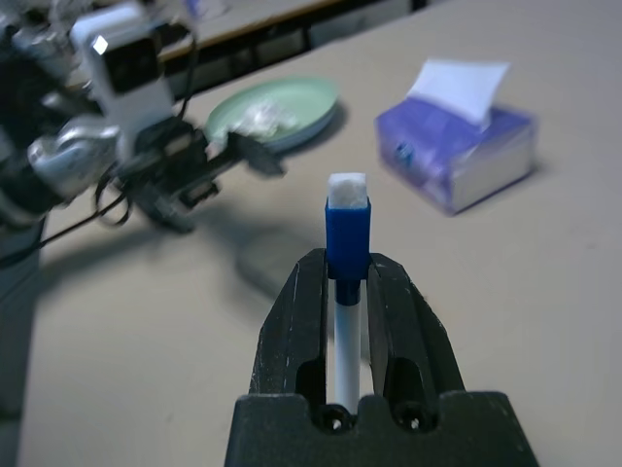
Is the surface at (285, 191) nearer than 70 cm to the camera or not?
Yes.
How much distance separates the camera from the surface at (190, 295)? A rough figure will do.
34 cm.
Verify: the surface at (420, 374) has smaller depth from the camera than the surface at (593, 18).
Yes.
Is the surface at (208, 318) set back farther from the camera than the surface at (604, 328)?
Yes.
